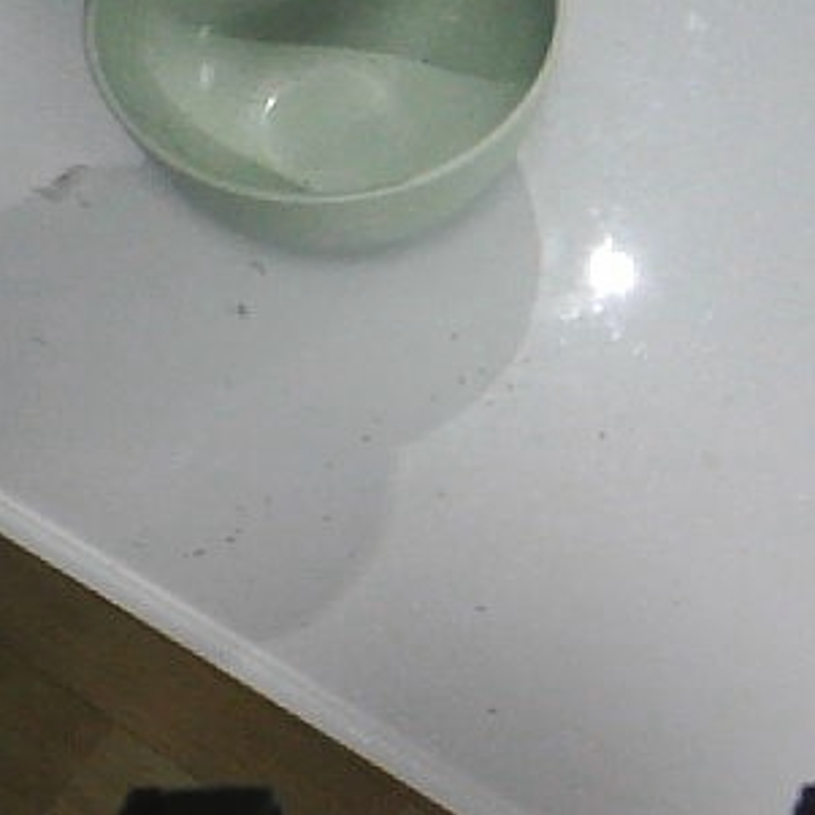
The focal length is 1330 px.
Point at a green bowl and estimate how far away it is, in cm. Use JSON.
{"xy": [326, 58], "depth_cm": 44.1}
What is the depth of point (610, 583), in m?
0.373
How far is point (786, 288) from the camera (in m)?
0.411
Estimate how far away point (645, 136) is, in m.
0.433
